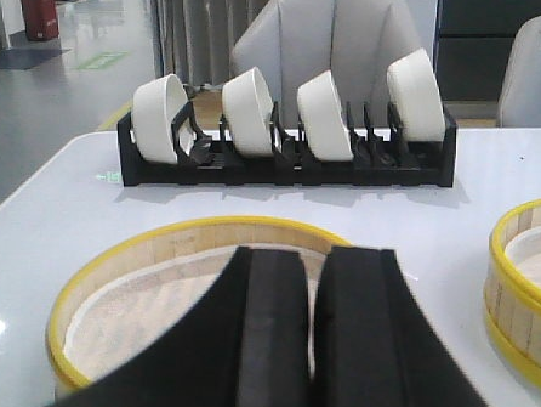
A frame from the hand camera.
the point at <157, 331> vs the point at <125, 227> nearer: point at <157, 331>
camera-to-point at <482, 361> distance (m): 0.432
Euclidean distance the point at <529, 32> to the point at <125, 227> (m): 0.812
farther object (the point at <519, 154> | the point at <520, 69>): point at <520, 69>
